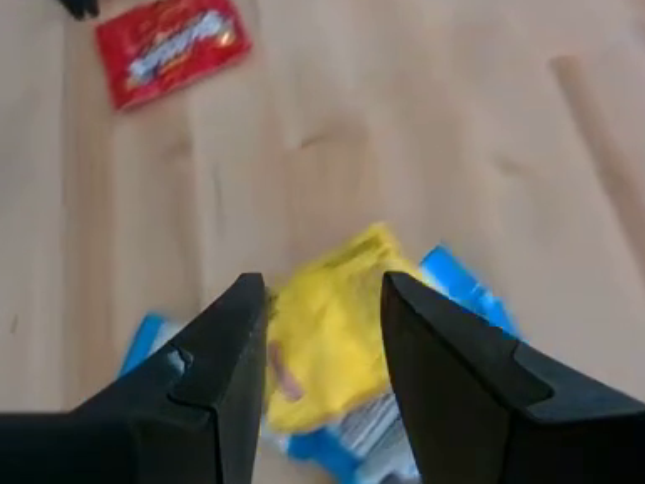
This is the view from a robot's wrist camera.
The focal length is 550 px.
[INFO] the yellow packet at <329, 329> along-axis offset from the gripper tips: 2.9 inches
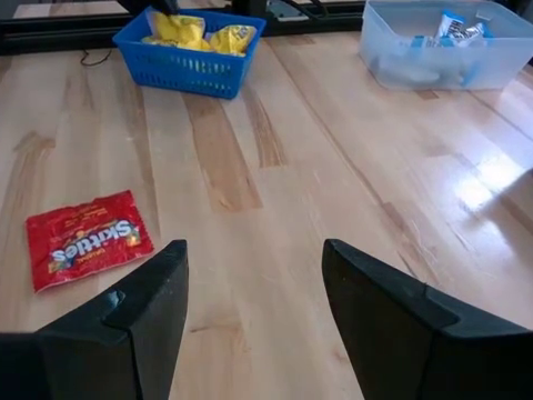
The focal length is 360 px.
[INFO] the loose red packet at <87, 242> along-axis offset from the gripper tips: 5.5 inches
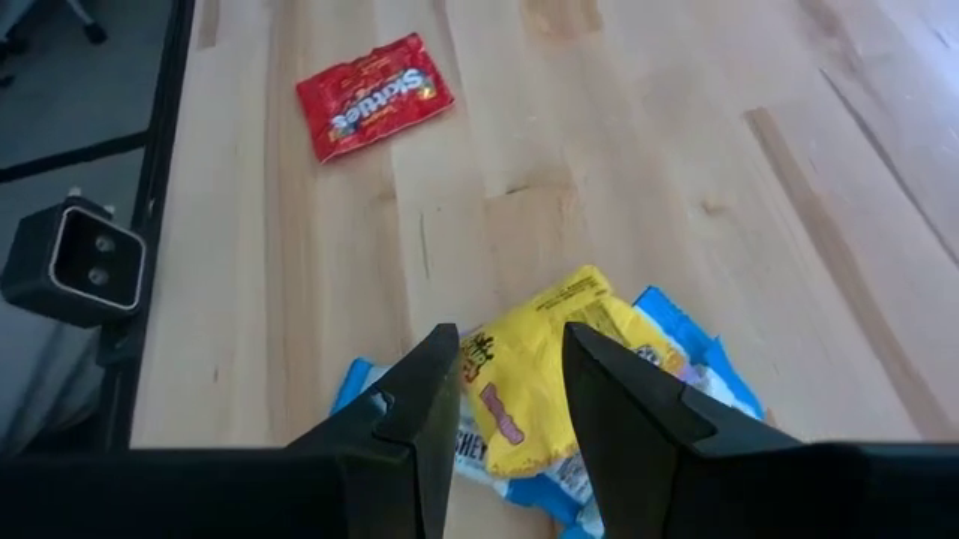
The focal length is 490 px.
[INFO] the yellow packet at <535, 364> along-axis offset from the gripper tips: 2.2 inches
